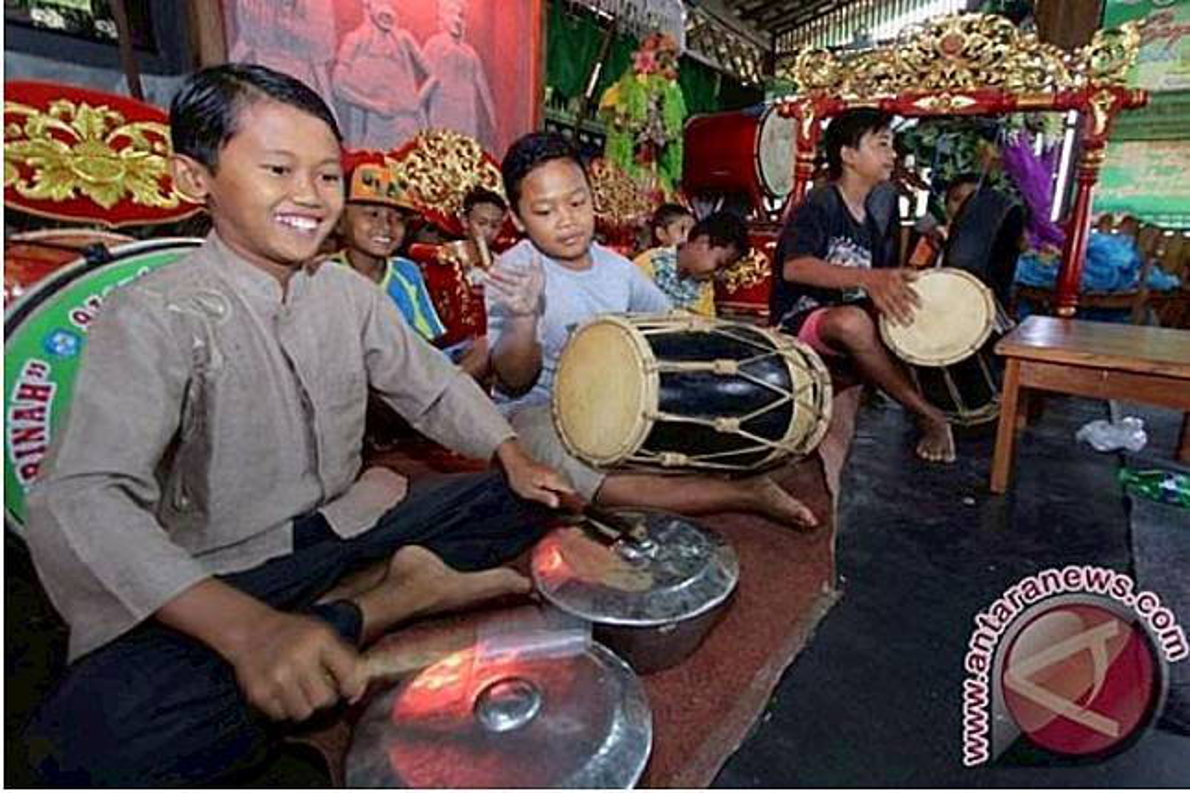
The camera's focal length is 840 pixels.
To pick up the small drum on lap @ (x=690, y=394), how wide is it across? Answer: About 24 centimetres
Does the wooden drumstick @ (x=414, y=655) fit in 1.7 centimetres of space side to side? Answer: Nope
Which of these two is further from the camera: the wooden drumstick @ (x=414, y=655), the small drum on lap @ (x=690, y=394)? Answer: The small drum on lap
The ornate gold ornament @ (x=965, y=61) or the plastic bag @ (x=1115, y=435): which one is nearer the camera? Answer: The plastic bag
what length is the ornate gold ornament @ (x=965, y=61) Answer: About 125 centimetres
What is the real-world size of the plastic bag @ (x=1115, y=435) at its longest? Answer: About 18 centimetres
